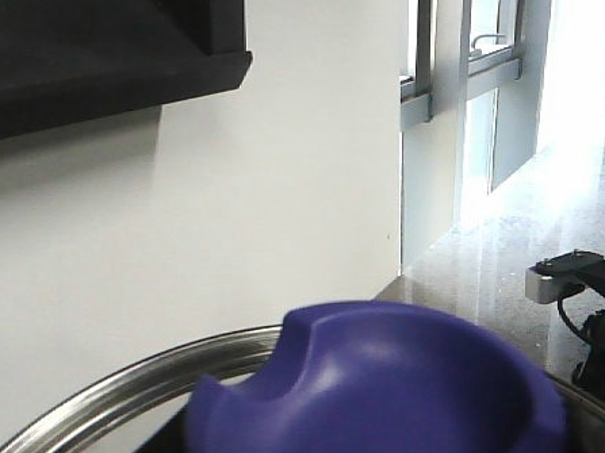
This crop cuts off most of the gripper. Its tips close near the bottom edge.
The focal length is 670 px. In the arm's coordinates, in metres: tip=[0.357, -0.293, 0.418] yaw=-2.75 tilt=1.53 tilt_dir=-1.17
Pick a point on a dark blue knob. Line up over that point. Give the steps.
Dark blue knob: pixel (375, 444)
Going straight down, the gripper lands at: (381, 446)
Error right in the image ≈ -0.001 m
Error up in the image ≈ -0.009 m
Image right, in the arm's axes = (cos(yaw), sin(yaw)) = (cos(-2.75), sin(-2.75)) = (-0.924, -0.382)
Image up, in the arm's axes = (-sin(yaw), cos(yaw)) = (0.382, -0.924)
Move = error right × image right + error up × image up = -0.001 × (-0.924, -0.382) + (-0.009) × (0.382, -0.924) = (-0.003, 0.009) m
Target = tip + move = (0.357, -0.293) + (-0.003, 0.009) = (0.354, -0.284) m
Distance to move = √((-0.003)² + 0.009²) = 0.009 m
Lined up before moving (within 0.02 m)? 0.009 < 0.02, so yes
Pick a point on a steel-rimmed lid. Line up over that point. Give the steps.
Steel-rimmed lid: pixel (77, 418)
Going straight down, the gripper lands at: (381, 446)
Error right in the image ≈ -0.076 m
Error up in the image ≈ 0.046 m
Image right, in the arm's axes = (cos(yaw), sin(yaw)) = (cos(-2.75), sin(-2.75)) = (-0.924, -0.382)
Image up, in the arm's axes = (-sin(yaw), cos(yaw)) = (0.382, -0.924)
Move = error right × image right + error up × image up = -0.076 × (-0.924, -0.382) + 0.046 × (0.382, -0.924) = (0.088, -0.013) m
Target = tip + move = (0.357, -0.293) + (0.088, -0.013) = (0.445, -0.306) m
Distance to move = √(0.088² + (-0.013)²) = 0.089 m
Lined up before moving (within 0.02 m)? 0.089 ≥ 0.02, so no
